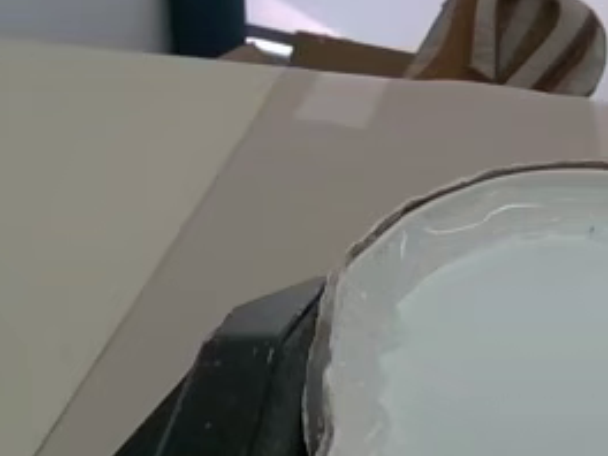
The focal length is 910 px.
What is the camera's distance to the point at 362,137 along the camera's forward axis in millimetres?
659

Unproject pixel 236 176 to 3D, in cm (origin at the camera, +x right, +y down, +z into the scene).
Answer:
(-4.1, -3.2, 59.8)

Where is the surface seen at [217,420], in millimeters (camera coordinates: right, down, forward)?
(-6, 15, 72)

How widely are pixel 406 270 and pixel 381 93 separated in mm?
655

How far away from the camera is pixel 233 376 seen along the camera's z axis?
77 mm

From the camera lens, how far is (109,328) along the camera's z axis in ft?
1.488

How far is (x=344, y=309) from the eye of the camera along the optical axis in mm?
85

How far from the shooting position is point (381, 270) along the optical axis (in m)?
0.089

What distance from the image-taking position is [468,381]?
0.078 m

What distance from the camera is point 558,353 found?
7.9cm

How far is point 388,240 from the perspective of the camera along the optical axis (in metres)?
0.092

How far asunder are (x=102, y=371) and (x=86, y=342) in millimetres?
24

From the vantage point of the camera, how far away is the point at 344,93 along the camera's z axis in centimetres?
73.0

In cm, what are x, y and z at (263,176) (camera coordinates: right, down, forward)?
(-2.4, -3.2, 59.9)
